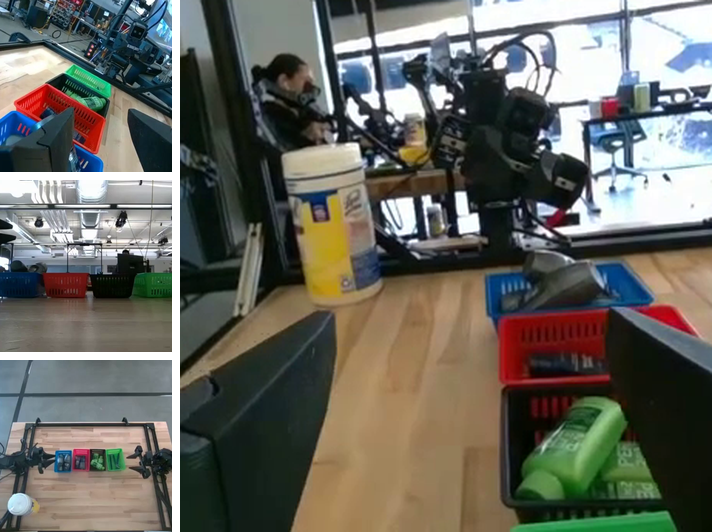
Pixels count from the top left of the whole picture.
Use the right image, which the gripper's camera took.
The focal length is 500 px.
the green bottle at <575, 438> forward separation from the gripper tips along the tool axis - 13.8 cm
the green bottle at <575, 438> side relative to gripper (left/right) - Right
